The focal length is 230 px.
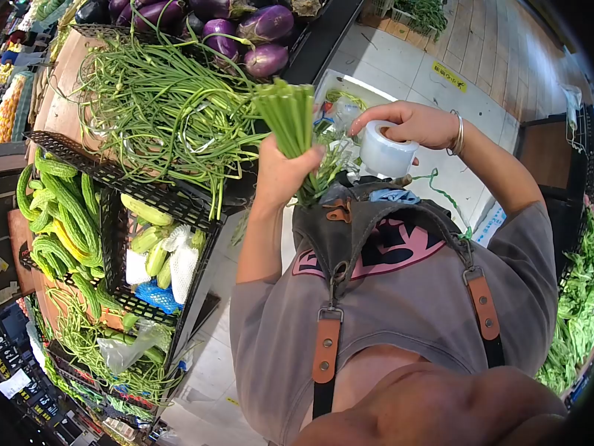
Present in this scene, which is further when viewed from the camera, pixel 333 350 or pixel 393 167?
pixel 393 167

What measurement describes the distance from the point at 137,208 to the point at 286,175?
1.474ft

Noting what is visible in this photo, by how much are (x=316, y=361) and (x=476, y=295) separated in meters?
0.170

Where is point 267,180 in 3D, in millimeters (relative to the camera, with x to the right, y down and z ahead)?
(-34, -50, 265)

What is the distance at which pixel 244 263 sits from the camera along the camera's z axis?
0.349m

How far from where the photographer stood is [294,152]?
25.1cm

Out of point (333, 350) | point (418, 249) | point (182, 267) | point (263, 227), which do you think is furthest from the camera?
point (182, 267)

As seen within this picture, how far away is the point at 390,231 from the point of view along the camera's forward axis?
260 mm

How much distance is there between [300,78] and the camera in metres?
0.959

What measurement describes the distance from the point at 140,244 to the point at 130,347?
1.380 ft

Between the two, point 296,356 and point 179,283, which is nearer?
point 296,356

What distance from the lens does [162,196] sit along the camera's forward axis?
522 millimetres

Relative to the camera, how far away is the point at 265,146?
26.0 centimetres

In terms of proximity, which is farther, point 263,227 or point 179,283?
point 179,283

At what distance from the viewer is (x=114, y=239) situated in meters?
0.548

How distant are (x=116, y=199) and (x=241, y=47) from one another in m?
0.533

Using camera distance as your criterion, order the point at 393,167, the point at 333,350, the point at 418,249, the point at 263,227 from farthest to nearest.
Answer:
the point at 263,227
the point at 393,167
the point at 418,249
the point at 333,350

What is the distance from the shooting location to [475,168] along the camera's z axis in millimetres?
238

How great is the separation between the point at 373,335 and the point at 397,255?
94mm

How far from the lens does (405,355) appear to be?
0.515 ft

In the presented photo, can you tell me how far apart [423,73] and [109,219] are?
1.906m

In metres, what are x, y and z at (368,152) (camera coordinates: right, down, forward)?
(0.087, -0.085, 0.257)

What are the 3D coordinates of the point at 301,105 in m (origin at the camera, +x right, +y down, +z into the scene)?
(0.006, -0.113, 0.200)
